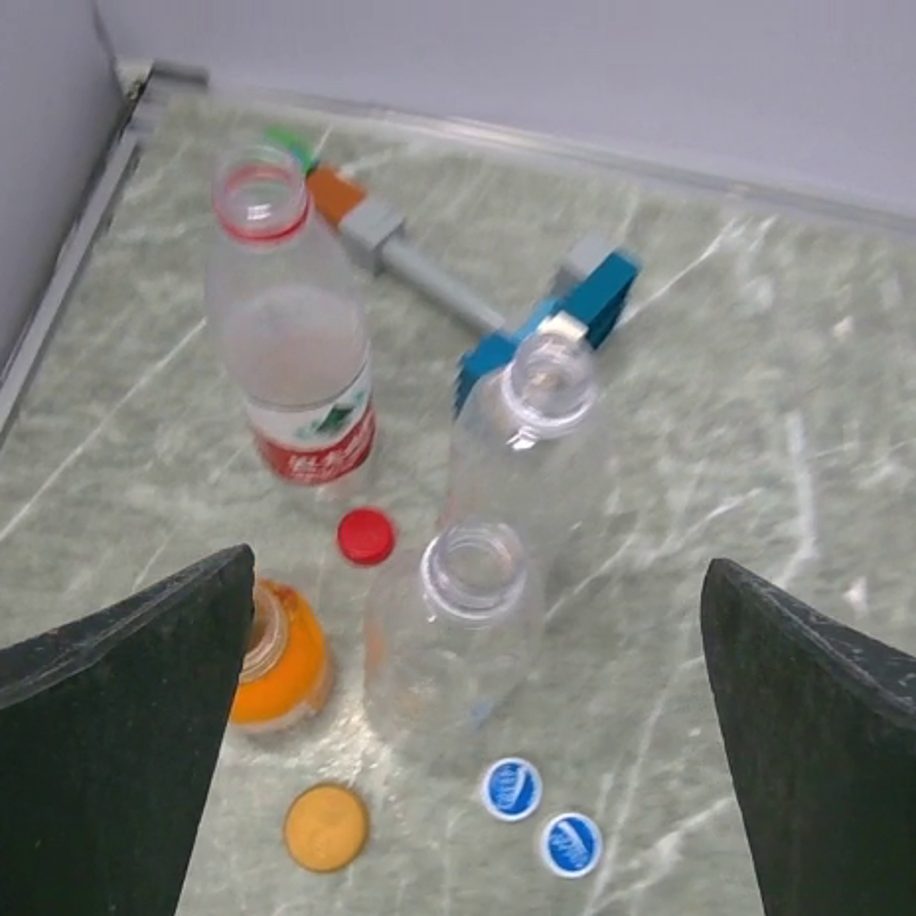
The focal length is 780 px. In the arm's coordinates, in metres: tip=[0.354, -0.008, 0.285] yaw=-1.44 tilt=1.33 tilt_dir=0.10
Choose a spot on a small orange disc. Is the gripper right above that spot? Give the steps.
Small orange disc: pixel (328, 820)
Going straight down, the gripper lands at: (422, 741)
Offset right in the picture: about -0.042 m
Offset up in the picture: about -0.039 m
Picture right, in the arm's axes = (cos(yaw), sin(yaw)) = (cos(-1.44), sin(-1.44)) = (0.130, -0.991)
Picture up, in the arm's axes = (-sin(yaw), cos(yaw)) = (0.991, 0.130)
Move = offset right * picture right + offset up * picture up = -0.042 * (0.130, -0.991) + (-0.039) * (0.991, 0.130) = (-0.044, 0.037) m
Goal = tip + move = (0.354, -0.008) + (-0.044, 0.037) = (0.310, 0.029) m
Length of the move = sqrt((-0.044)^2 + 0.037^2) = 0.057 m
Lined up (within 0.02 m)? 0.057 >= 0.02, so no
